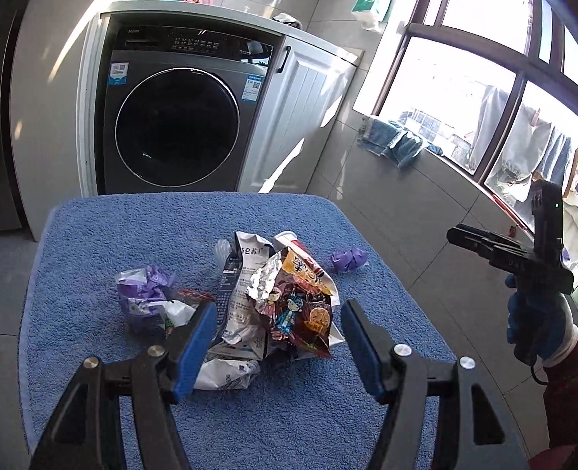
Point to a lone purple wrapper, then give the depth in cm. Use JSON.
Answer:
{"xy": [348, 258], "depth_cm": 36.2}

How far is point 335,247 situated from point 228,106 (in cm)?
67.8

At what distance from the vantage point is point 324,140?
1.14 meters

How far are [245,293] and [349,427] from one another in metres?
0.18

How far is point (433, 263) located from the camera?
73.3 centimetres

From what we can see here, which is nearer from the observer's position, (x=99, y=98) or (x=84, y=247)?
(x=84, y=247)

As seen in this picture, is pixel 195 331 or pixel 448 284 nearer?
pixel 195 331

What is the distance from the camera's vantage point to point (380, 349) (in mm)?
75

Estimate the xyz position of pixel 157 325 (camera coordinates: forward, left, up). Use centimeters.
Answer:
(18.8, 12.3, -8.5)

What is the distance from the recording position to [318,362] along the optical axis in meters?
0.24

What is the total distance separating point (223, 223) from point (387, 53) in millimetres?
1113

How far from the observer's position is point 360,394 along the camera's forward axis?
220 millimetres

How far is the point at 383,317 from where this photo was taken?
0.33 metres

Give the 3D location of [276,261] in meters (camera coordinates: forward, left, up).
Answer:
(0.232, 0.012, -0.026)

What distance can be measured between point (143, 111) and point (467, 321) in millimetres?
1318

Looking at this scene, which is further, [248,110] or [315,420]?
[248,110]

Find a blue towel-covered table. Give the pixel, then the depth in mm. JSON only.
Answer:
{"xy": [128, 226], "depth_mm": 294}

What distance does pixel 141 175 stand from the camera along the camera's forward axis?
777 millimetres

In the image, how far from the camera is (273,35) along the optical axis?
67.6 centimetres
